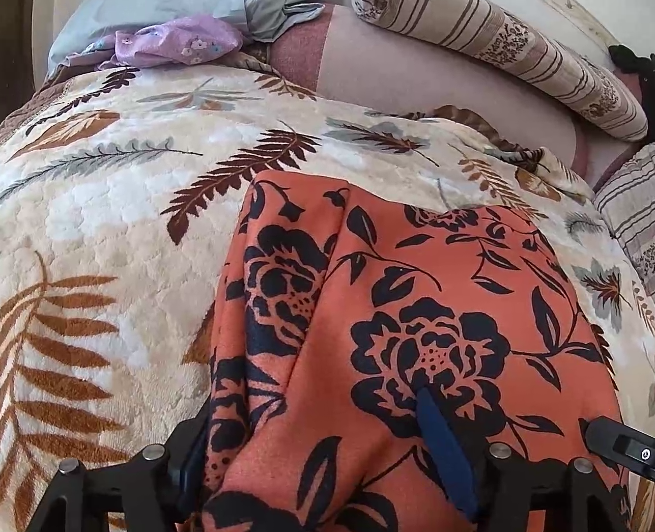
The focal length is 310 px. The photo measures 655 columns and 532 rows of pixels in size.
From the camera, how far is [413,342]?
0.386ft

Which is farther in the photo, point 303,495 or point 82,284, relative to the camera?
point 82,284

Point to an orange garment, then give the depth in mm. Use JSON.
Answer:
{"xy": [426, 289], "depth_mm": 136}

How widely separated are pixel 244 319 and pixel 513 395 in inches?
4.32

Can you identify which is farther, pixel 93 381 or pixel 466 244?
pixel 466 244

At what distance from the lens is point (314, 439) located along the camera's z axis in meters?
0.079

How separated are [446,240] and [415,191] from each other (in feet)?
0.493

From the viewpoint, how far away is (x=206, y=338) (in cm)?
14.4

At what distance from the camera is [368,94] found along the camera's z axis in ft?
1.694

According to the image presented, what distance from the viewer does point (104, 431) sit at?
0.094 meters

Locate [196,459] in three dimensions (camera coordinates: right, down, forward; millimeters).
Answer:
(-37, 52, 69)

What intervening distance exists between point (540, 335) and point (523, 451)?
0.204ft

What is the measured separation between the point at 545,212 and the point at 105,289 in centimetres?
55.6

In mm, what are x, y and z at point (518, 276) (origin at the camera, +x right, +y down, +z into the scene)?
(107, 2, 151)

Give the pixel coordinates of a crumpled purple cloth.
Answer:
(176, 42)

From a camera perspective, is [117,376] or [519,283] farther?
[519,283]

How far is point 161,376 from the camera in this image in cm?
12.2

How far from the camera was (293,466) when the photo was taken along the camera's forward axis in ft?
0.230

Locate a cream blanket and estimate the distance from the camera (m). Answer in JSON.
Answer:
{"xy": [95, 212], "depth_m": 0.186}

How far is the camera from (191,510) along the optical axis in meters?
0.056
